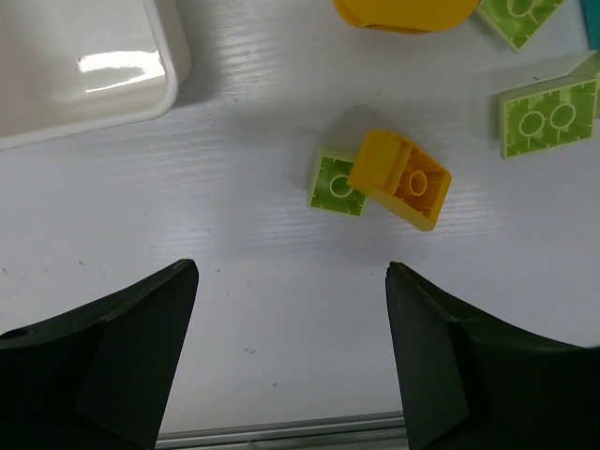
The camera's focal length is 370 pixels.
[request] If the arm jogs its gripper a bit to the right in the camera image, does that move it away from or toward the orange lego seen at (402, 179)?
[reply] toward
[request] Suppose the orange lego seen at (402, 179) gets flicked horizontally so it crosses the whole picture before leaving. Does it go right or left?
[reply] left
